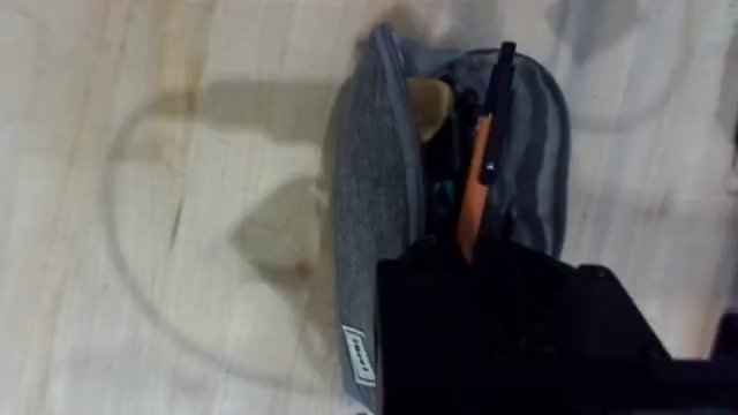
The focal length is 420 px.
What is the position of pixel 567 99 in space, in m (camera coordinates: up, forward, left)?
(0.079, 0.295, -0.142)

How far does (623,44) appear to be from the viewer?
0.298 m

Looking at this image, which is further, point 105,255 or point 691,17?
point 691,17

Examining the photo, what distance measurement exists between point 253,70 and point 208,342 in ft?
0.578

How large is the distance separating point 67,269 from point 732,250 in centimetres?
47.1

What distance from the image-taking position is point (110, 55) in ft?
0.818

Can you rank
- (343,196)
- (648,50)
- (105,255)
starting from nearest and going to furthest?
(343,196) → (105,255) → (648,50)

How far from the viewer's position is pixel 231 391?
277 mm

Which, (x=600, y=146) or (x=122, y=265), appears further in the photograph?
(x=600, y=146)

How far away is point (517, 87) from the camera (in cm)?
22.1

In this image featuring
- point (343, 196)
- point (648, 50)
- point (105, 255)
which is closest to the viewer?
point (343, 196)

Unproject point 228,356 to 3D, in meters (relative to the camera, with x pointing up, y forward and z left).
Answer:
(-0.095, 0.275, 0.090)

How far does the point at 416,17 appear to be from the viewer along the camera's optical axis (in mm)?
274

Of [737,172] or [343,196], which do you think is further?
[737,172]

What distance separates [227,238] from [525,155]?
7.27 inches

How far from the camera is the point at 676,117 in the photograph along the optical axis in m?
0.309

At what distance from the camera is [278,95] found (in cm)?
26.5

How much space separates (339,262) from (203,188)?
0.326 feet

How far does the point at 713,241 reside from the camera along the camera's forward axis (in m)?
0.321

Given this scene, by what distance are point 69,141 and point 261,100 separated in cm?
11.5

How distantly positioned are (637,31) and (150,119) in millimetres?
335

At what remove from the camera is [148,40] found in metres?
0.252

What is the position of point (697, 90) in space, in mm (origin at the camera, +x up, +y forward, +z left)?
(89, 309, -244)
